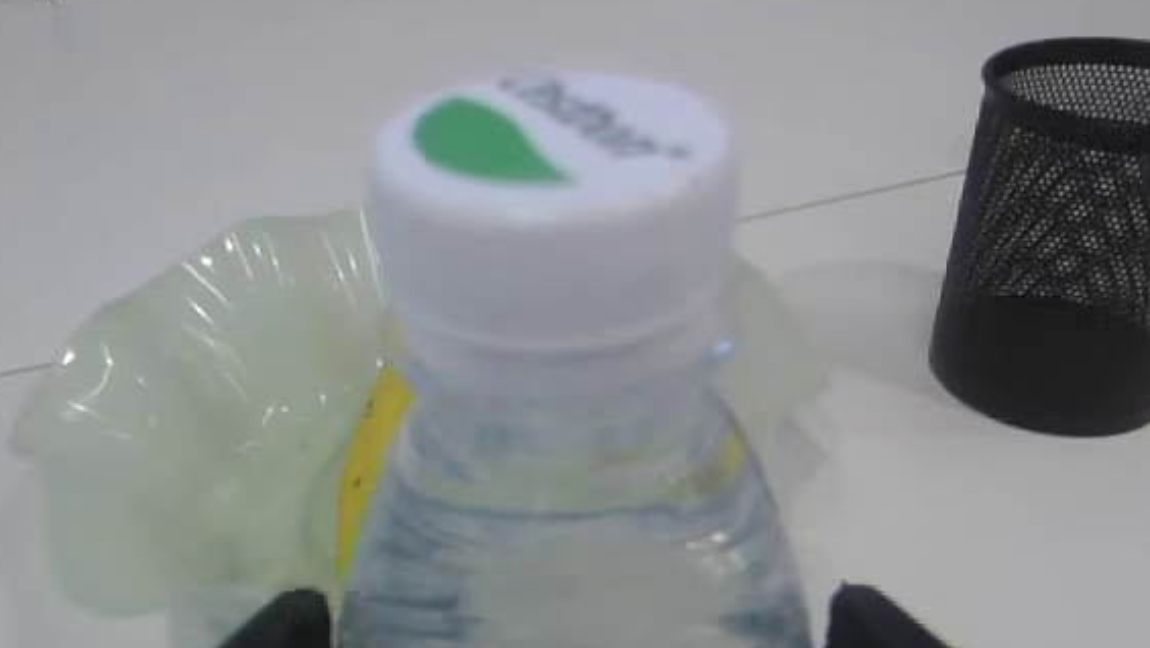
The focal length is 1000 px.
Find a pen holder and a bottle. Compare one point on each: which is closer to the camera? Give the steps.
Pen holder: at (1096, 243), depth ≈ 29.4 cm
Bottle: at (558, 243), depth ≈ 7.5 cm
Comparison: 7.5 < 29.4
Closer to the camera: bottle
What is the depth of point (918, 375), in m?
0.360
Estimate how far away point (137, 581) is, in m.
0.242
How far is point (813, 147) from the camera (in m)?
0.527
